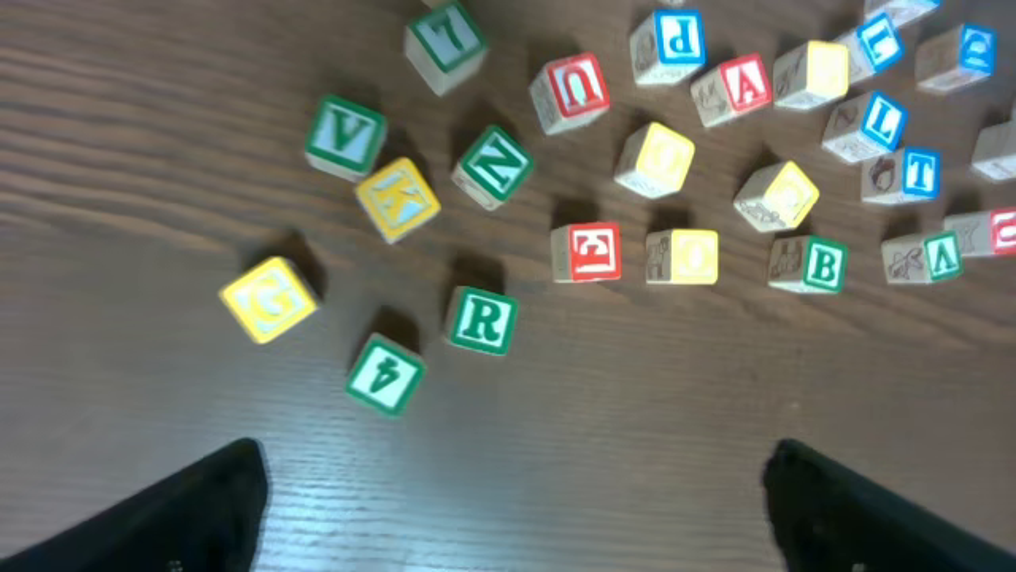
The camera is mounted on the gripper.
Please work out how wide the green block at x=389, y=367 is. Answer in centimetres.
3.0cm.
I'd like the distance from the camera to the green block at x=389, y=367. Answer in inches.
9.7in.
